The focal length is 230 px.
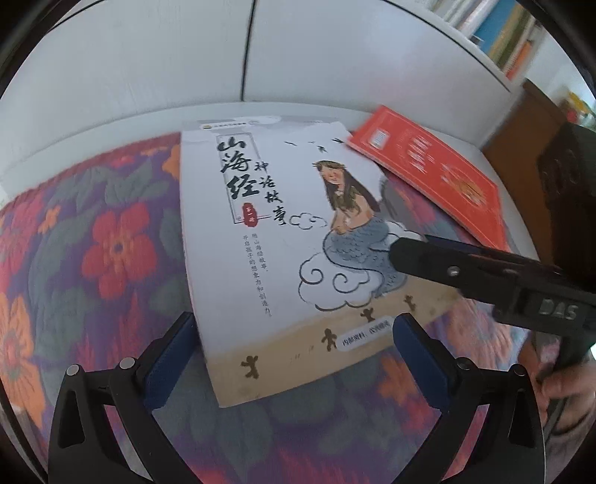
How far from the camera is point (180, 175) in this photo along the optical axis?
14.6cm

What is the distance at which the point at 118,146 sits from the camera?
165 millimetres

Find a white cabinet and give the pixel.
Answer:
(149,67)

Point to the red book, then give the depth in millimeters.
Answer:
(428,167), 215 millimeters

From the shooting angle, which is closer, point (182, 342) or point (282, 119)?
point (182, 342)

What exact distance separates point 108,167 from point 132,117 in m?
0.101

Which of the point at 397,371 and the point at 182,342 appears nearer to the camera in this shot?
the point at 182,342

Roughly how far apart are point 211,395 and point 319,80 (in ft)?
1.049

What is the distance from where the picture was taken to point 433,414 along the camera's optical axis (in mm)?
106

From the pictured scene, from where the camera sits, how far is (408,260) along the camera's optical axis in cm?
10.7

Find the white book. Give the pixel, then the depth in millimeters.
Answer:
(260, 231), 139 millimeters

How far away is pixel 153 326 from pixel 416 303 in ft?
0.542

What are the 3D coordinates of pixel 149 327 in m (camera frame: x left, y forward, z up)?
(0.081, 0.103, -0.044)

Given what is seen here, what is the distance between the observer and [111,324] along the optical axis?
9.7cm

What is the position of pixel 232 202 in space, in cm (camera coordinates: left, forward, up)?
(4.2, 14.4, 3.0)

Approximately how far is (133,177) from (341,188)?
6.70 inches

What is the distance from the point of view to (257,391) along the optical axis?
98 millimetres

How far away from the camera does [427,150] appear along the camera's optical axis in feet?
0.773

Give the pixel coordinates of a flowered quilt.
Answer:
(93, 242)

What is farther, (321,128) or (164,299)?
(321,128)

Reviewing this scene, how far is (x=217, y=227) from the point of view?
134 mm
